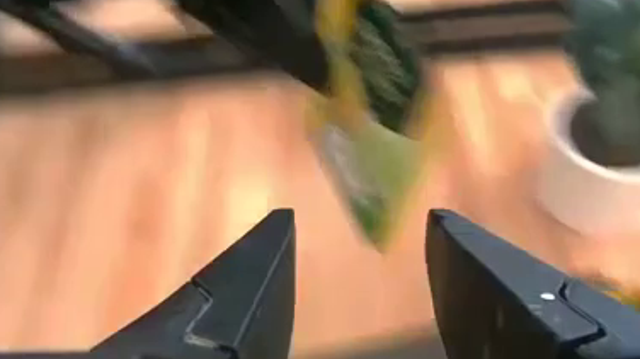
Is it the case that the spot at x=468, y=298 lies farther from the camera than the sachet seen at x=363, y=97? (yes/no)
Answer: no
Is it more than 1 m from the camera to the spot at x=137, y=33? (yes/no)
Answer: no
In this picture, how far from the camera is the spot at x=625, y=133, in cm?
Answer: about 37.7 cm
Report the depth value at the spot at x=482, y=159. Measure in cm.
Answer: about 48.5 cm
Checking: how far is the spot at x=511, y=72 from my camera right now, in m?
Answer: about 0.547 m
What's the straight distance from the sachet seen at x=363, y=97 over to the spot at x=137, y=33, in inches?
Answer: about 21.1 in
